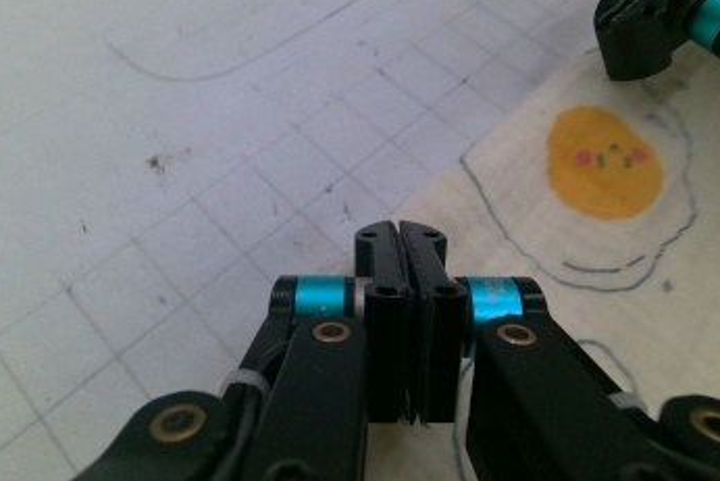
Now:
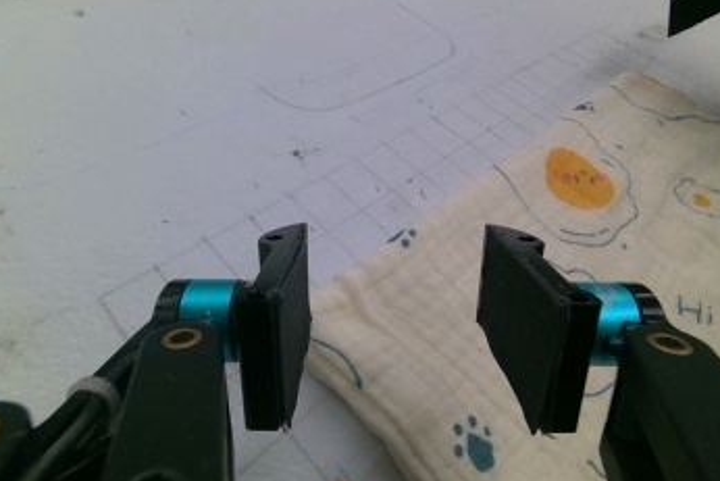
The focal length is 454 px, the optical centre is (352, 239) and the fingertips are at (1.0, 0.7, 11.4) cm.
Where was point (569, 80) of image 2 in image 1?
out of view
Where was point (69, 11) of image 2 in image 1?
out of view
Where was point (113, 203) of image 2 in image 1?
out of view
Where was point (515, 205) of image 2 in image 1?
[486, 234]
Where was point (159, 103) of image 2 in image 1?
out of view
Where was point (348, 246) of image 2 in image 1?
[215, 326]
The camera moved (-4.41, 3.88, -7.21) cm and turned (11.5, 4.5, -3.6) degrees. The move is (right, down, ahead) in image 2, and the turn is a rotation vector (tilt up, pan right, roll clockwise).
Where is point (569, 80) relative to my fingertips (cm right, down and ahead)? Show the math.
Match in image 1: out of view, so can't triangulate
Depth ≈ 29.9 cm
Right of the camera ≈ 14.4 cm
Down from the camera ≈ -10.6 cm
From the fingertips = (right, down, depth) − fingertips = (14.4, -10.6, 29.9) − (1.0, 0.7, 11.4) = (13.4, -11.3, 18.5) cm
Would the fingertips close on that exact spot? no
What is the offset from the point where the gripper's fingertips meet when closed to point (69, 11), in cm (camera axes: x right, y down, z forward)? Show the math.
Match in image 1: out of view, so can't triangulate
Depth ≈ 24.5 cm
Right of the camera ≈ -15.5 cm
Down from the camera ≈ -12.5 cm
From the fingertips = (right, down, depth) − fingertips = (-15.5, -12.5, 24.5) − (1.0, 0.7, 11.4) = (-16.5, -13.2, 13.1) cm
Would the fingertips close on that exact spot? no
